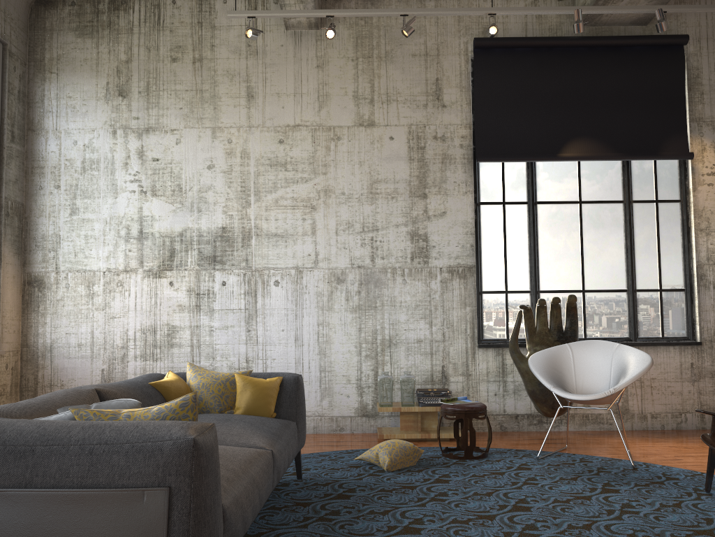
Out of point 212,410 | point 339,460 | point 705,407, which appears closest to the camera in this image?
point 212,410

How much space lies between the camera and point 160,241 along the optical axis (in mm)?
7090

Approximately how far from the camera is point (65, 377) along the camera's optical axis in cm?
699

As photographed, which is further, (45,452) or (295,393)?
(295,393)

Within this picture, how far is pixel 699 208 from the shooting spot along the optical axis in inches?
279

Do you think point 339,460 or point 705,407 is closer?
point 339,460

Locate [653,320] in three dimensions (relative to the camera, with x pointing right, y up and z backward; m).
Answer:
(3.41, -0.37, -7.12)

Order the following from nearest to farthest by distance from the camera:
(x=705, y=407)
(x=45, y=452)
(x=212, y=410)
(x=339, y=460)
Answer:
(x=45, y=452)
(x=212, y=410)
(x=339, y=460)
(x=705, y=407)

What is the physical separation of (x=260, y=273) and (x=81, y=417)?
478cm

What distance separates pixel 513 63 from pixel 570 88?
717 millimetres

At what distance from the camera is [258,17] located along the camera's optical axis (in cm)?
621

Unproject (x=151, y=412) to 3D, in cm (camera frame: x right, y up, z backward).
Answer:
(-77, -46, -231)

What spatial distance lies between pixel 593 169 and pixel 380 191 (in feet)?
8.25

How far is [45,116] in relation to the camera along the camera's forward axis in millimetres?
7196

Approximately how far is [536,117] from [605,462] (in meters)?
3.94

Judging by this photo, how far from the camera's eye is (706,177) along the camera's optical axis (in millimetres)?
7122

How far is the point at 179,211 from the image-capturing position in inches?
280

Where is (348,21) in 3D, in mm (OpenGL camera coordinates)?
(-111, 3129, -7259)

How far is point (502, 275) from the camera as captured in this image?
7.16m

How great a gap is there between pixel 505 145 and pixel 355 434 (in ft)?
12.1

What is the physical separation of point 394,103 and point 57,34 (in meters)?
4.04

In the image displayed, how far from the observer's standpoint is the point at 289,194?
712 cm

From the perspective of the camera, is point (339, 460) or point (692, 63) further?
point (692, 63)
